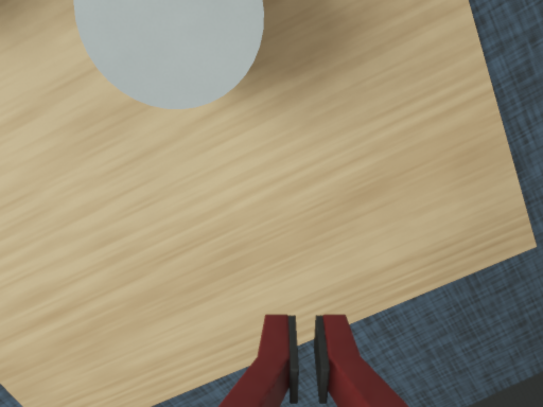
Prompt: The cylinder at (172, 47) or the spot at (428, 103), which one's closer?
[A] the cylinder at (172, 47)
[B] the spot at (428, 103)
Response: A

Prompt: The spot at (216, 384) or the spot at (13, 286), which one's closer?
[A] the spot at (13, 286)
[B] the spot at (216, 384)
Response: A

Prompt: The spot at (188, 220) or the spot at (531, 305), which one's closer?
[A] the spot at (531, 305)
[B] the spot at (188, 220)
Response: B

